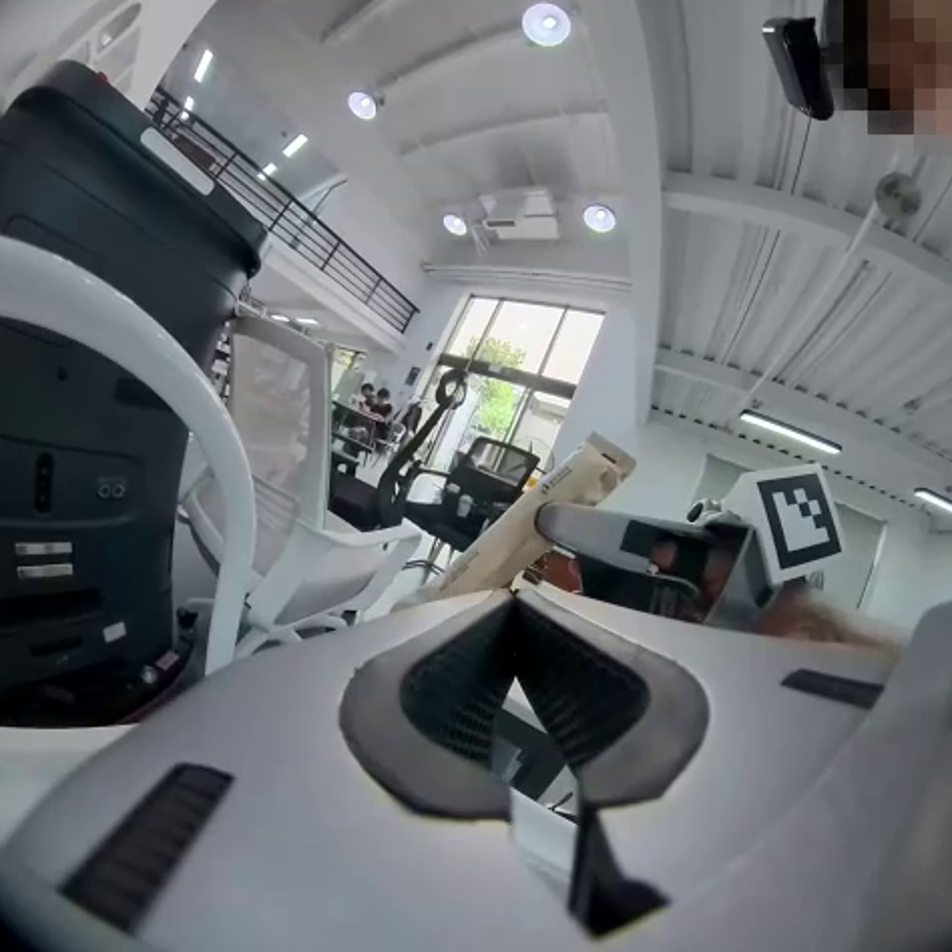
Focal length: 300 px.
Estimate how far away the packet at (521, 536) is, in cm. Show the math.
True span ≈ 3.9 cm
Opposite edges: (501, 514), (540, 558)
Span in pixels = √((540 - 501)² + (558 - 514)²) = 59 px
Depth = focal length · true span / span in pixels = 300 · 3.9 / 59 = 19.8 cm
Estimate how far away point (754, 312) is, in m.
1.772
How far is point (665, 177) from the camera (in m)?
1.135
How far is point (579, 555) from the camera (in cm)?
18.0
